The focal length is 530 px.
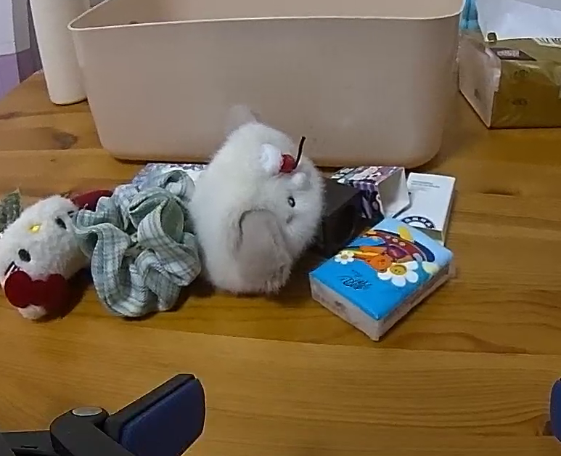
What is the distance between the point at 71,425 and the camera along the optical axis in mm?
88

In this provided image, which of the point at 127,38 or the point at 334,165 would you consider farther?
the point at 334,165

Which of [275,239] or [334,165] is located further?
[334,165]

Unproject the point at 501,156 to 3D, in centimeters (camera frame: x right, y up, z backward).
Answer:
(17.2, 5.8, -39.9)

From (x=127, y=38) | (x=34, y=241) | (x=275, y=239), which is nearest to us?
(x=275, y=239)

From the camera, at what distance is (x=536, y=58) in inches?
15.76

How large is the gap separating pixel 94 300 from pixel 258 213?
115mm

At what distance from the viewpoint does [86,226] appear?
0.943 ft

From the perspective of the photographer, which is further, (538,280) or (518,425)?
(538,280)

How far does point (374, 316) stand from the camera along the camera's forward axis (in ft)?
0.823

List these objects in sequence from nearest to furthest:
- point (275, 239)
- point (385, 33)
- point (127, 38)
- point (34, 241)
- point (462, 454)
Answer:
point (462, 454)
point (275, 239)
point (34, 241)
point (385, 33)
point (127, 38)

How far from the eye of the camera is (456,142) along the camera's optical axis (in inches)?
16.57

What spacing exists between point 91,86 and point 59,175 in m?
0.088

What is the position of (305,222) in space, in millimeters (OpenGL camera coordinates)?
(13, 3, -288)

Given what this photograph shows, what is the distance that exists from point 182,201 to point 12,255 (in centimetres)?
10.3

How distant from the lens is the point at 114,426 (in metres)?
0.095

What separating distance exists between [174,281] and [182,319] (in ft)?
0.070

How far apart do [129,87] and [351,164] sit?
171 mm

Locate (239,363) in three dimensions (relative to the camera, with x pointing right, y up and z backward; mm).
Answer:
(-21, -65, -259)

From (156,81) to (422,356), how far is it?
0.256 metres

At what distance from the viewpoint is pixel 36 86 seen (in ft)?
2.114

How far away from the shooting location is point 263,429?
0.744ft

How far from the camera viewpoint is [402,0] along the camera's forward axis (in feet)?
1.553
